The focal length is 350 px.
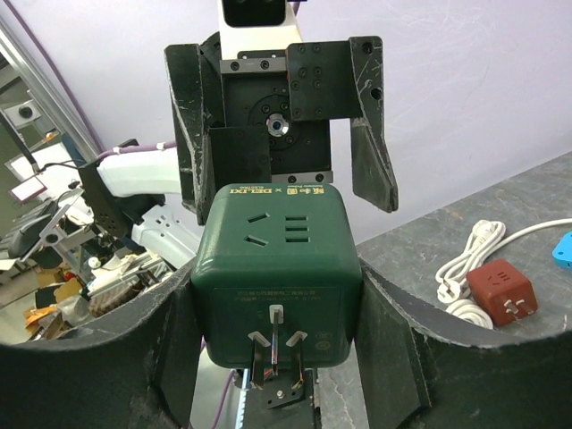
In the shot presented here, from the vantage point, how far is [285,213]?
13.1 cm

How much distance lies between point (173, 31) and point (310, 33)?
0.264 m

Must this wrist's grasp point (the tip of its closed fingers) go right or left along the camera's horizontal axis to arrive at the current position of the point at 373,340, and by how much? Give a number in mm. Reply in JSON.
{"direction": "right", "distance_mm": 29}

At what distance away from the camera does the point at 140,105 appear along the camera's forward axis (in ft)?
2.390

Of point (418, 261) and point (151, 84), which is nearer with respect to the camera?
point (418, 261)

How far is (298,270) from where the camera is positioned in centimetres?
11.0

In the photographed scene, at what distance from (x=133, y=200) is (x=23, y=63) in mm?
428

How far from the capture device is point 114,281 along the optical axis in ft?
4.336

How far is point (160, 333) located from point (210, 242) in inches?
1.50

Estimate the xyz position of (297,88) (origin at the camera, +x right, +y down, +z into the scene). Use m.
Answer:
(0.008, -0.083, 0.229)

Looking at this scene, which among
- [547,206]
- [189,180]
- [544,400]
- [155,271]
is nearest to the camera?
[544,400]

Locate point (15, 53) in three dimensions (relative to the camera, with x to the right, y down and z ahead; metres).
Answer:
(-0.516, -0.311, 0.664)

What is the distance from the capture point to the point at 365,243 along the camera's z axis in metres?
0.767

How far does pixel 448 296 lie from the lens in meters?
0.479

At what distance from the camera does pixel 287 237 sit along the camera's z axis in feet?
0.393

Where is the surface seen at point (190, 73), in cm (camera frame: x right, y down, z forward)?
(-5.6, -8.5, 20.8)

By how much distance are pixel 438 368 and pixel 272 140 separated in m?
0.207

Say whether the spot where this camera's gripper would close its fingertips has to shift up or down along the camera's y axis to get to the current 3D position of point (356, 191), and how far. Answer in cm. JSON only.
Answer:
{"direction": "up", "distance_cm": 3.6}

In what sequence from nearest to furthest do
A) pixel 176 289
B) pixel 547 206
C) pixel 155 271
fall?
pixel 176 289 → pixel 547 206 → pixel 155 271

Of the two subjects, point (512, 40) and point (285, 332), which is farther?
point (512, 40)

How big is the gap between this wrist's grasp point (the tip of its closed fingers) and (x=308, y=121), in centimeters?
12.4

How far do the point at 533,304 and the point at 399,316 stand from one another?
462 mm

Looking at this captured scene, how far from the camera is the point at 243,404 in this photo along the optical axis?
54.8 cm

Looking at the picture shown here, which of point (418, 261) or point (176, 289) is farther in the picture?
point (418, 261)

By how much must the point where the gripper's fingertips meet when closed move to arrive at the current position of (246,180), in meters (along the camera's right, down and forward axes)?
(-0.024, -0.044, 0.088)

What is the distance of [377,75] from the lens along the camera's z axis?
214 millimetres

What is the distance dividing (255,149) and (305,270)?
0.141 metres
